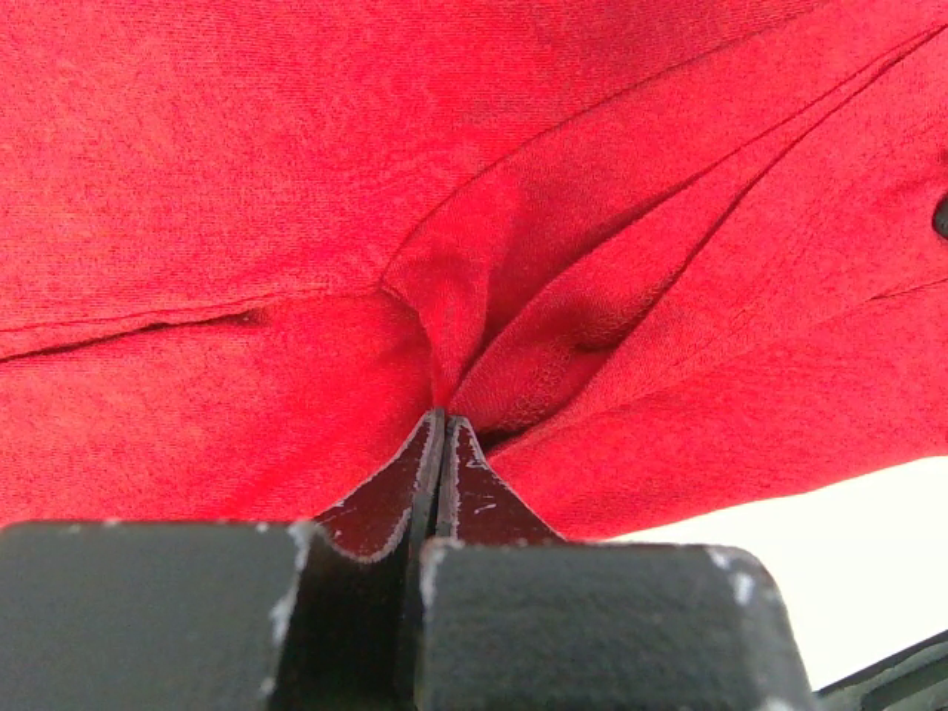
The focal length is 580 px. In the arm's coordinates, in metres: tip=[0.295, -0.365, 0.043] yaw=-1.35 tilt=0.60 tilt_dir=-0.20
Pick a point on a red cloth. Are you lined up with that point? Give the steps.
Red cloth: at (627, 233)
Spot straight below the gripper: (435, 401)
Error right in the picture ≈ 0.048 m
Error up in the picture ≈ 0.048 m
Picture right, in the arm's axes = (cos(yaw), sin(yaw)) = (cos(-1.35), sin(-1.35)) = (0.219, -0.976)
Picture up, in the arm's axes = (-sin(yaw), cos(yaw)) = (0.976, 0.219)
Move = error right × picture right + error up × picture up = 0.048 × (0.219, -0.976) + 0.048 × (0.976, 0.219) = (0.057, -0.036) m
Target = tip + move = (0.295, -0.365) + (0.057, -0.036) = (0.352, -0.401) m
Length of the move = √(0.057² + (-0.036)²) = 0.067 m
Lined up (within 0.02 m)? 0.067 ≥ 0.02, so no
